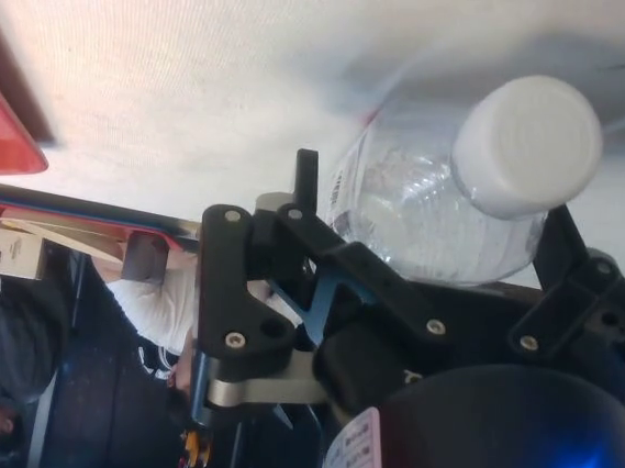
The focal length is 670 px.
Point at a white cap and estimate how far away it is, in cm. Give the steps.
Pixel: (526, 145)
Endpoints: (491, 94), (563, 202)
Apparent span = √((563 − 491)² + (202 − 94)²) = 130 px
True span ≈ 3.4 cm
Depth = focal length × true span / apparent span = 670 × 3.4 / 130 = 17.5 cm
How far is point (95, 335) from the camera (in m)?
4.532
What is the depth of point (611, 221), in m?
0.368
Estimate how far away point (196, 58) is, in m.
0.226
